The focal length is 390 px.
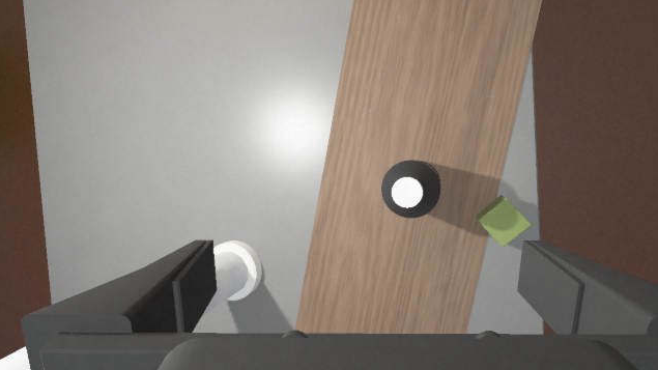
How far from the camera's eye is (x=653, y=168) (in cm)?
107.0

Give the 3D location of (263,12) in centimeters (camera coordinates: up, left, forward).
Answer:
(25.6, 9.7, 58.2)

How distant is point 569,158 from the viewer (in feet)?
3.689

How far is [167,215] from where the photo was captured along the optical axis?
0.650 m

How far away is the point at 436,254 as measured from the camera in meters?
0.532

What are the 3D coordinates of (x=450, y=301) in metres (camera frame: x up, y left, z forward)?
(-0.158, -0.165, 0.531)

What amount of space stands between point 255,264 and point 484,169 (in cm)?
35.4

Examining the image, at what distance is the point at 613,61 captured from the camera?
1081mm

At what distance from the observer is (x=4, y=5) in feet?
5.518

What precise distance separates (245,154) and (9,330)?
1.916 metres

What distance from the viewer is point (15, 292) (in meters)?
1.765

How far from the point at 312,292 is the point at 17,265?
71.33 inches

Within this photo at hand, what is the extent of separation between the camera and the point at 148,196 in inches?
25.91

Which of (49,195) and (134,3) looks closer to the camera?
(134,3)

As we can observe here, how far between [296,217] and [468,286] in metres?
0.259

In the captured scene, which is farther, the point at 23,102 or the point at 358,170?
the point at 23,102

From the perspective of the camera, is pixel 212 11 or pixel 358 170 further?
pixel 212 11
